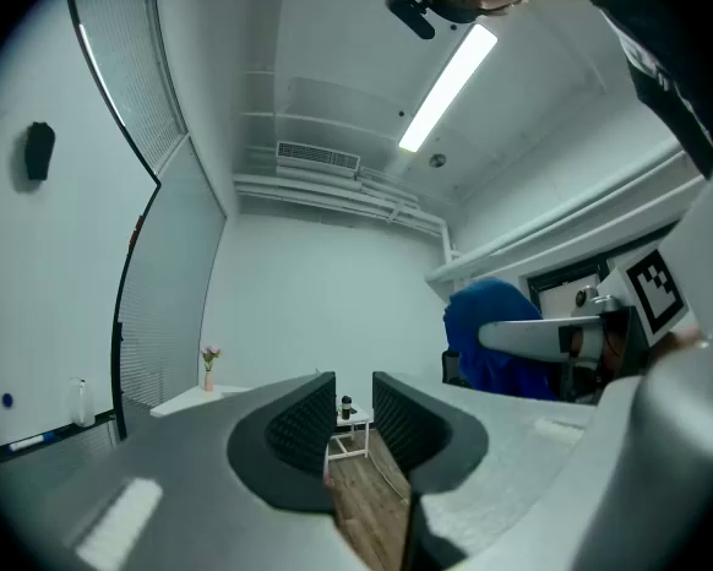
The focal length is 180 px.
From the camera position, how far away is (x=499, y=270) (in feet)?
6.434

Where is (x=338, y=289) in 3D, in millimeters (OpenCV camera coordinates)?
(-202, 50, 2096)

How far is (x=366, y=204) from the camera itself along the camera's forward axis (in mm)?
2129

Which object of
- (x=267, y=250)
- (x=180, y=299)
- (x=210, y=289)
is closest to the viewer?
(x=180, y=299)

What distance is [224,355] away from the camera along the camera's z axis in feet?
5.009

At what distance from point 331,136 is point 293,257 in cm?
143.6

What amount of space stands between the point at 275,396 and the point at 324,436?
47 millimetres

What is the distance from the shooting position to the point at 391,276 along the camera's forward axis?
2370 mm

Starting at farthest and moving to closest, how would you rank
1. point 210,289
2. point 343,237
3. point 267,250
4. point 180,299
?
point 343,237 > point 267,250 > point 210,289 > point 180,299

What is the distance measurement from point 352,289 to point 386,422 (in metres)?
2.049

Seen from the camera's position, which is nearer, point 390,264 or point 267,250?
point 267,250

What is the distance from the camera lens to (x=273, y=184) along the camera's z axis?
1.695 metres

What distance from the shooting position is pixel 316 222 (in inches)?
87.25

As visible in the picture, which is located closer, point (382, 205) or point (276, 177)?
point (276, 177)

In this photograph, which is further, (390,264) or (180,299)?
(390,264)

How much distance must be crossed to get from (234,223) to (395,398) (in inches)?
93.77

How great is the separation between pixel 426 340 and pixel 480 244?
4.688 feet

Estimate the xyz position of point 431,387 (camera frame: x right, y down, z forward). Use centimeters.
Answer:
(4.2, 5.7, 9.2)

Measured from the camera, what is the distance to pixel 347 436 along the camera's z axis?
5.311 feet

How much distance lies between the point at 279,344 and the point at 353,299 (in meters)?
0.938

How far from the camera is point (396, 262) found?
2.450m

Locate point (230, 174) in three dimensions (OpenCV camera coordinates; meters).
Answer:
(-1.260, -1.114, 1.464)

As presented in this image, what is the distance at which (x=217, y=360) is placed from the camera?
148.8 cm
